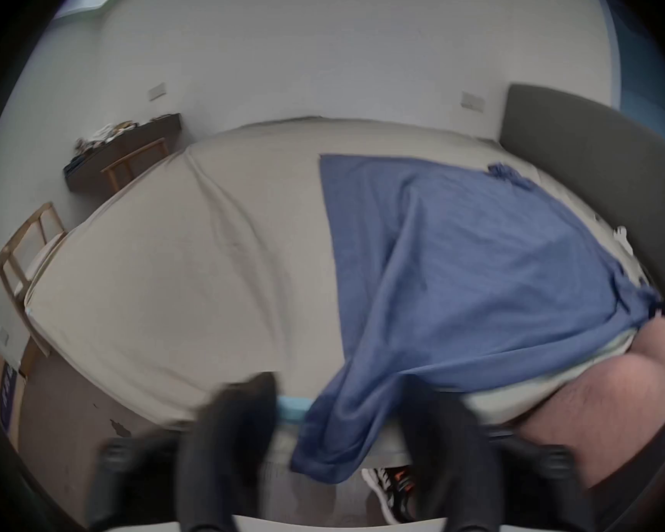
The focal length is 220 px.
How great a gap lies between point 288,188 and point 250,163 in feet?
0.723

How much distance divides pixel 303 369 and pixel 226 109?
1.647 m

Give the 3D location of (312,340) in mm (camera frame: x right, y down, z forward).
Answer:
(-15, 53, 151)

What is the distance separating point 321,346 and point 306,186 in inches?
10.70

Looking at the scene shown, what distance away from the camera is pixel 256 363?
0.455ft

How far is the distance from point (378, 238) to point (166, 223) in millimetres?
329

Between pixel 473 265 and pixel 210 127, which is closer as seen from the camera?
pixel 473 265

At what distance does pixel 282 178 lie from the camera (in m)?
0.375

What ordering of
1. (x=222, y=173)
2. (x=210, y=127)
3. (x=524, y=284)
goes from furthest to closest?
(x=210, y=127) → (x=222, y=173) → (x=524, y=284)

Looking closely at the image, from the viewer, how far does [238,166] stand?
1.523 feet

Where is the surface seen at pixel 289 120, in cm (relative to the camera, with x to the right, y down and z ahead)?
(-27.3, -89.7, 115.2)

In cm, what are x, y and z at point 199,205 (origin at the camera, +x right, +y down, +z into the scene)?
(-22.5, -10.5, 32.1)

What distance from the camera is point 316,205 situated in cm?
29.1

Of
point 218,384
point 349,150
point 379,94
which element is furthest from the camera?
point 379,94

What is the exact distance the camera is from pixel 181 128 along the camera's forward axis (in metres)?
1.169

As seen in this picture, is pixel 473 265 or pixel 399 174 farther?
pixel 399 174

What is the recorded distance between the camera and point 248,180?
1.254 ft

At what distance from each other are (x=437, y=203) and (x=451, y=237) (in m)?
0.084

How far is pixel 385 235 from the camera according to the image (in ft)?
0.761

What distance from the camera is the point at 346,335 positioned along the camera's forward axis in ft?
0.501

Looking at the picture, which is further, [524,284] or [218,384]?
[524,284]

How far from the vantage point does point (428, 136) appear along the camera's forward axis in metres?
0.833

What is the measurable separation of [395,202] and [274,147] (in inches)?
19.35
